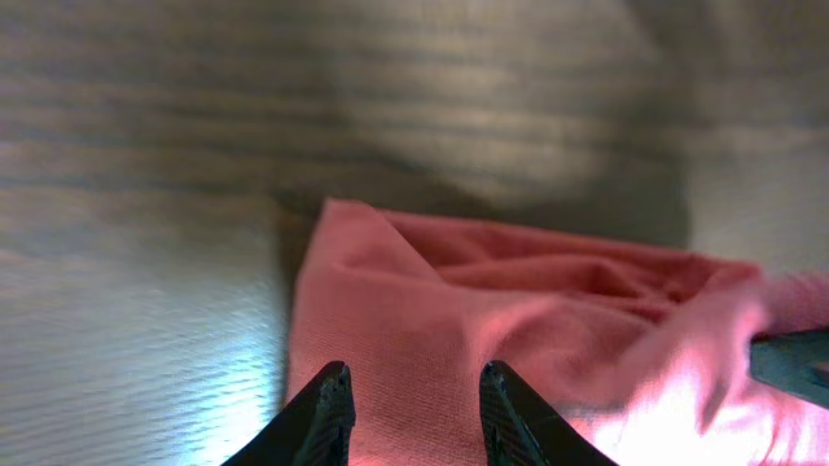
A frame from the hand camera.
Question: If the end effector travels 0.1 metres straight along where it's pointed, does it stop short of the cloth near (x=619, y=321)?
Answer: No.

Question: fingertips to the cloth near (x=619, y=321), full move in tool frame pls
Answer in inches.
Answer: Right 3.1 inches, down 1.2 inches, forward 2.4 inches.

